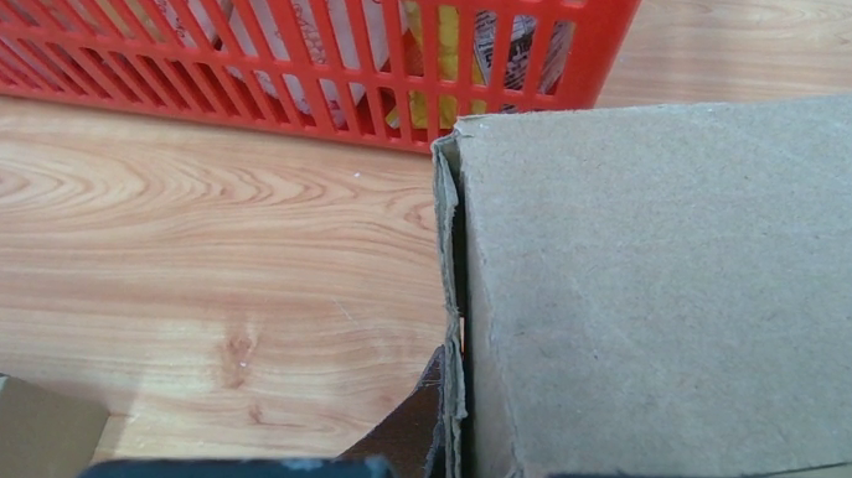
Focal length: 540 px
How far am I from the cardboard at [20, 434], measured at the fingertips, in m? Tell me briefly.
=> About 0.176 m straight-line.
How far do I need to slide sideways to line up with the box at [717, 258], in m? Tell me briefly.
=> For the box at [717, 258]: 0.043 m to the right.
